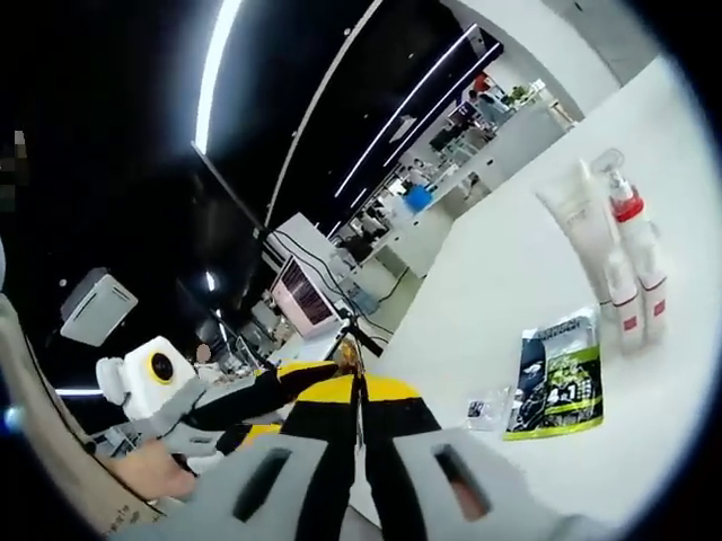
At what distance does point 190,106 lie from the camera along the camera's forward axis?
1181mm

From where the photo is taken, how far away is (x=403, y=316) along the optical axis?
107.33 inches

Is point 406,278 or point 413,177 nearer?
point 406,278

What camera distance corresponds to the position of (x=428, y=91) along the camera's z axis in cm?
409.0

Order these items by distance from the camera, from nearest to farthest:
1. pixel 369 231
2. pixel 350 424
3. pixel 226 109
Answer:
pixel 350 424, pixel 226 109, pixel 369 231

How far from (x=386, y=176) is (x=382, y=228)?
1907 millimetres

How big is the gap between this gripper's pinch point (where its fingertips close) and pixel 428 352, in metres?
0.378

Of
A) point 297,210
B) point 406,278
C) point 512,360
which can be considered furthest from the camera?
point 297,210

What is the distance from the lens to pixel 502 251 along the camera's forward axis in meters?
0.504

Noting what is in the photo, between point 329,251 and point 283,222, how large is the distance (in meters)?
1.289

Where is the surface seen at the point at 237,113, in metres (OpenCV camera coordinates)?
(-1.222, -1.573, 1.769)

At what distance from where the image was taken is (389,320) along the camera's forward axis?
2.978m

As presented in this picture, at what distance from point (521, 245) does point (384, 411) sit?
0.528 m

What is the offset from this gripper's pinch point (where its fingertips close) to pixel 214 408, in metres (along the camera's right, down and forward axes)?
(-0.129, 0.059, 0.015)

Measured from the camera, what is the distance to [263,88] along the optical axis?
1.708 m

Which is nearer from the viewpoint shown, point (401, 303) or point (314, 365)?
point (314, 365)

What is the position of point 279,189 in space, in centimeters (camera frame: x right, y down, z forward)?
(-136.0, -135.7, 372.3)

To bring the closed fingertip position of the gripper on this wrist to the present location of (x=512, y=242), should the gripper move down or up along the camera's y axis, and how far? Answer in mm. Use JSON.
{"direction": "up", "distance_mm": 120}

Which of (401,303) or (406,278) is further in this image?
(406,278)

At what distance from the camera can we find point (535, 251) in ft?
1.250

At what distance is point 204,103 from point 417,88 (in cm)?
401.7

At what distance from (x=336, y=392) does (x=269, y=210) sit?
14.553ft

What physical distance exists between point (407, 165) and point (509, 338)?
19.256 feet

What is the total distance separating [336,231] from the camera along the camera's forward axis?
5.874 meters

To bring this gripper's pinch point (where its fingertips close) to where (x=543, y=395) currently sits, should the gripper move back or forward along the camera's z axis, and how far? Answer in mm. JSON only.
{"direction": "forward", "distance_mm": 45}

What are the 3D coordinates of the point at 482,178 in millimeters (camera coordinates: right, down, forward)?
(1186, -877, 1947)

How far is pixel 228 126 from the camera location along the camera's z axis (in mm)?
1838
